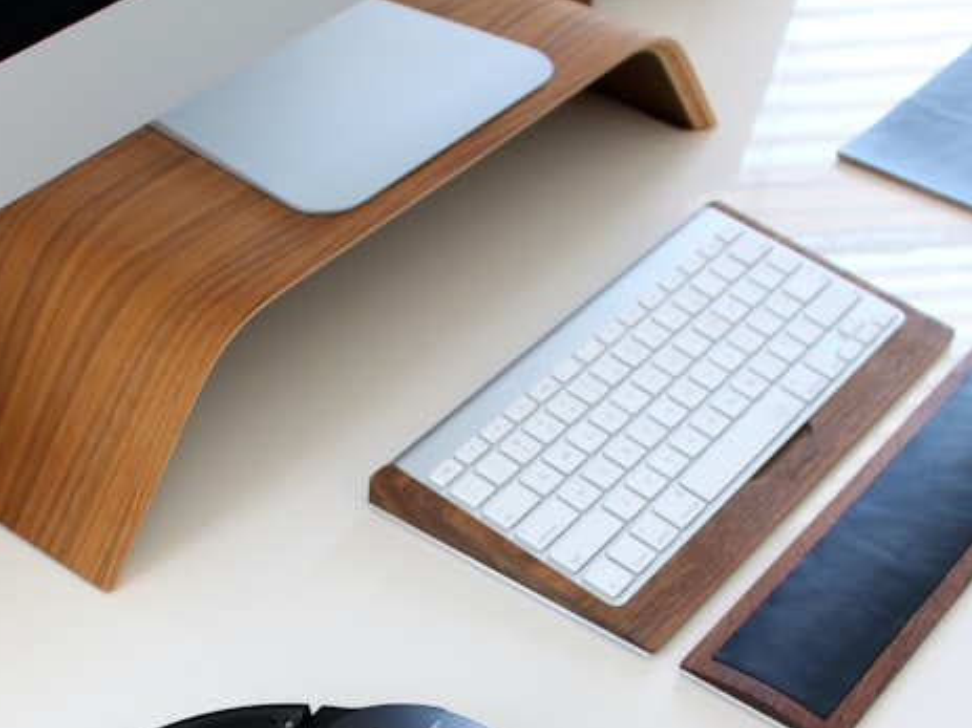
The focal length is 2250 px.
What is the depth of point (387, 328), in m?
1.110
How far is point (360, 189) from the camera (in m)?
1.024
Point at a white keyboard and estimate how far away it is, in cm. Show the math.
Location: (651, 401)
Edge pixels: (479, 519), (836, 275)
Apparent size = √((836 − 479)² + (519 − 275)²) = 432 px
Physical size ≈ 20.0 cm
Distance = focal length × physical size ÷ apparent size = 2250 × 20.0 ÷ 432 = 104.2 cm
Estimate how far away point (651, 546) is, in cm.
98.8
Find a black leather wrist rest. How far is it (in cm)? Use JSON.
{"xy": [899, 546], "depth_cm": 99.9}
